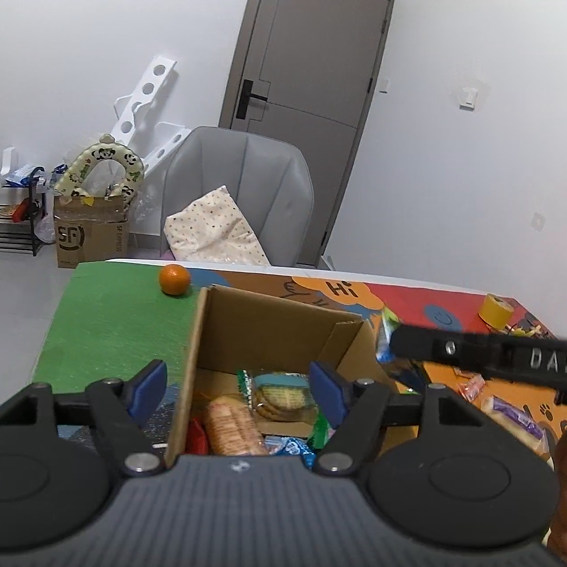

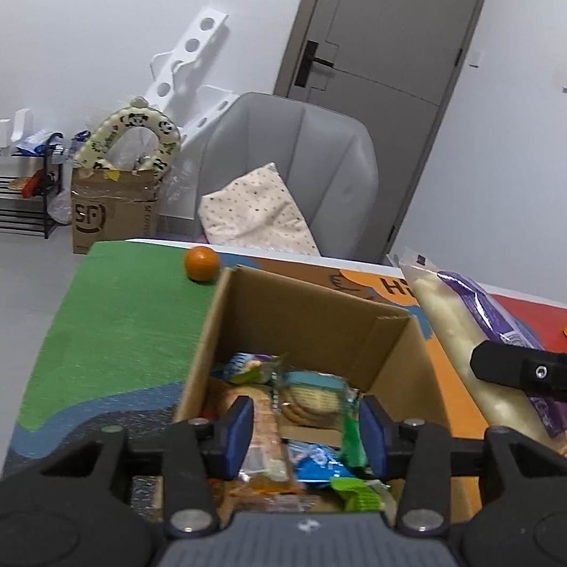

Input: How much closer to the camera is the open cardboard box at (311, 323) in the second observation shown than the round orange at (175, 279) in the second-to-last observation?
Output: 107 millimetres
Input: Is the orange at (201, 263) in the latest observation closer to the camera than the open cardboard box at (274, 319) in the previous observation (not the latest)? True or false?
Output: False
